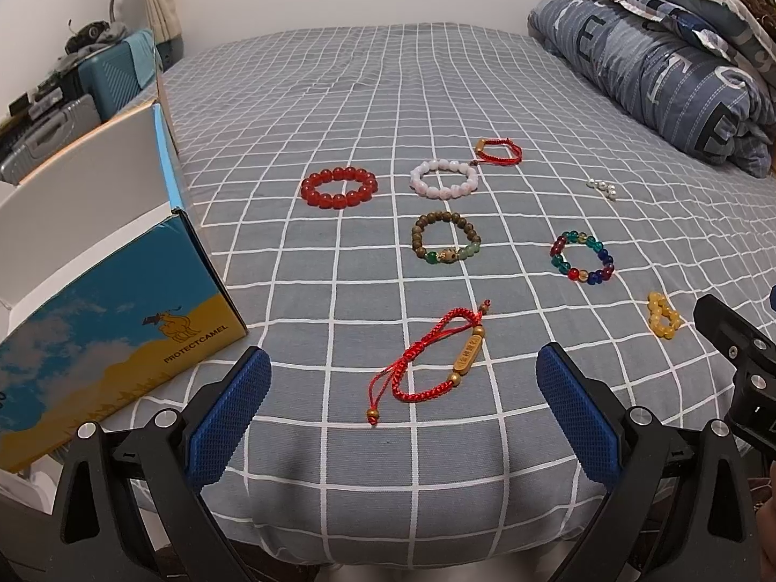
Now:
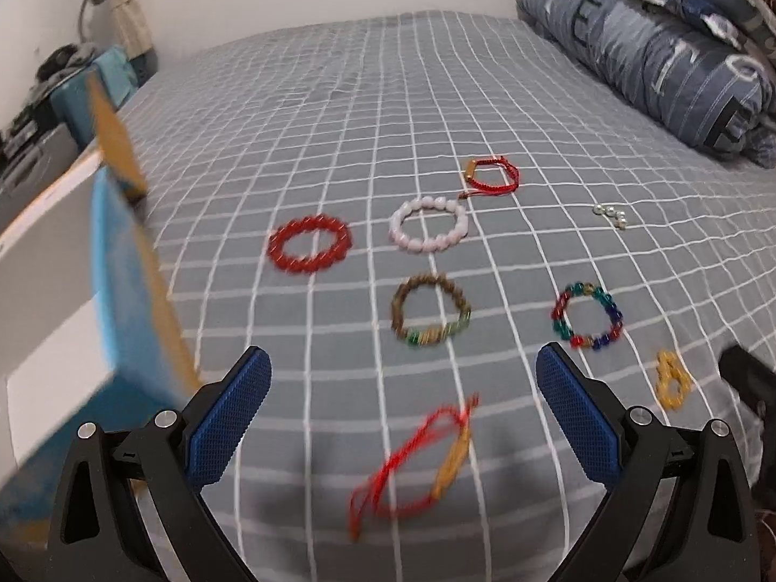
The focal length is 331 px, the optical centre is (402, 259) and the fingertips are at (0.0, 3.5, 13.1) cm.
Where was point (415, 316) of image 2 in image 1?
[432, 242]
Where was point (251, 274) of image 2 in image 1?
[284, 209]
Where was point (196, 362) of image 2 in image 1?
[224, 274]
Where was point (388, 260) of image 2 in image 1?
[408, 203]
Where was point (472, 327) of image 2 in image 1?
[482, 252]
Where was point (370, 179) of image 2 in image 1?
[393, 147]
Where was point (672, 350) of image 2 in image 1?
[661, 293]
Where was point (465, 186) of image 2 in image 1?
[475, 157]
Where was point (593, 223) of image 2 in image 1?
[587, 192]
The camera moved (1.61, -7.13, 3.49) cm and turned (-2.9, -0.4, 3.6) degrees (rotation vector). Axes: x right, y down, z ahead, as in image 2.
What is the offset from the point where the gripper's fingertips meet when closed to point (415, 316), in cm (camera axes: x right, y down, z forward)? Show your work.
In image 1: (432, 242)
Lens distortion: small
Without the rotation = (432, 242) rotated by (2.9, 0.4, -3.6) degrees = (433, 223)
Disparity in y = 223 - 316 = -93 px
Pixels from centre = 223 - 259 = -36 px
Depth = (focal length × move down - pixels from centre × move ahead) / disparity = (331 × (-7.13) - (-36) × 3.49) / (-93) = (-2360.03 - (-125.64)) / (-93) = -2234.39 / (-93) = 24.0 cm
Right of the camera = (x - centre x) × depth / focal length = (415 - 402) × 24.0 / 331 = 0.9 cm
Down from the camera = (y - centre y) × depth / focal length = (316 - 259) × 24.0 / 331 = 4.1 cm
Offset = (right, down, depth) - fingertips = (0.9, 4.1, 24.0) - (0.0, 3.5, 13.1) = (0.9, 0.6, 10.9) cm
Between the fingers? no
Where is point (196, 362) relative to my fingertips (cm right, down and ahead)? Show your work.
In image 1: (224, 274)
Lens distortion: too large to triangulate
Depth by eye ≈ 21.6 cm
Right of the camera ≈ -16.3 cm
Down from the camera ≈ 8.2 cm
Offset = (right, down, depth) - fingertips = (-16.3, 8.2, 21.6) - (0.0, 3.5, 13.1) = (-16.3, 4.7, 8.5) cm
Between the fingers? no
